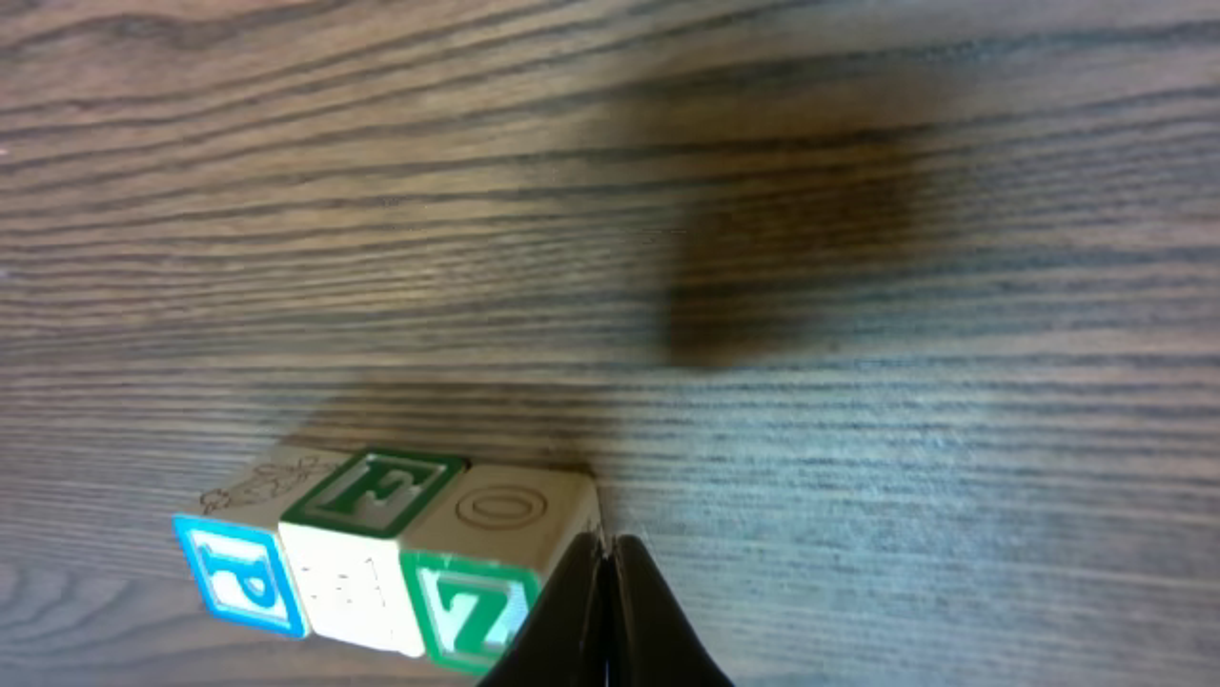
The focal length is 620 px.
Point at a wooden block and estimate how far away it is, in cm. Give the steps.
Location: (225, 523)
Edges: (232, 618), (265, 455)
Span in the image = sqrt((265 - 232)^2 + (618 - 455)^2) = 166 px
True span: about 3.7 cm
Depth = focal length * true span / span in the image = 620 * 3.7 / 166 = 13.8 cm
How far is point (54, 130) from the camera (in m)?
0.143
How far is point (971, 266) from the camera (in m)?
0.095
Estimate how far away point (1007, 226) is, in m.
0.092
